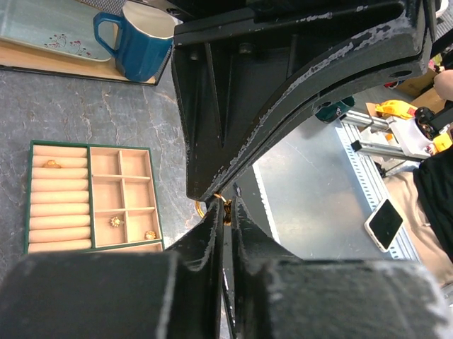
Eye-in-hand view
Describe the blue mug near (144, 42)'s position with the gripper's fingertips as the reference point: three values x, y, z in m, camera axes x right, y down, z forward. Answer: [-0.127, -0.209, 0.261]
